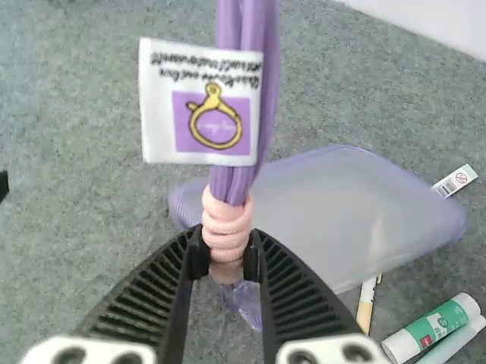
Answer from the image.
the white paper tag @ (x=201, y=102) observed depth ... 8.4 cm
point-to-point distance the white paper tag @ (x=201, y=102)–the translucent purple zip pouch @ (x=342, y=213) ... 24.3 cm
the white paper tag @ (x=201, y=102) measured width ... 2.9 cm
